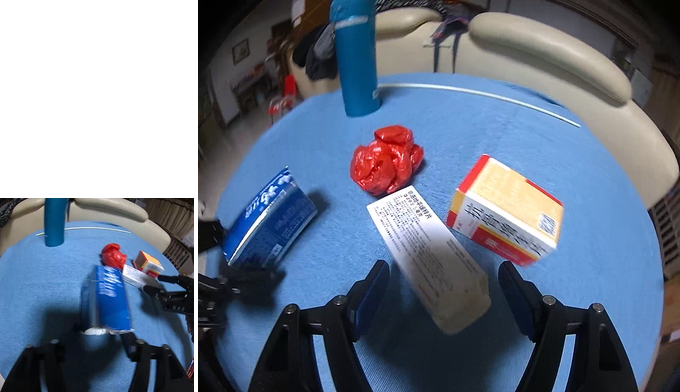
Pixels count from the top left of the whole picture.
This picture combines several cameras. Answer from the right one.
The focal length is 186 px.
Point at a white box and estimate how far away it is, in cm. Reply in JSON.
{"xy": [426, 250], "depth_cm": 12.8}
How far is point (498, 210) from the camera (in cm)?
11.6
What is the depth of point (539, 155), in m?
0.24
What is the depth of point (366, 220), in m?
0.16
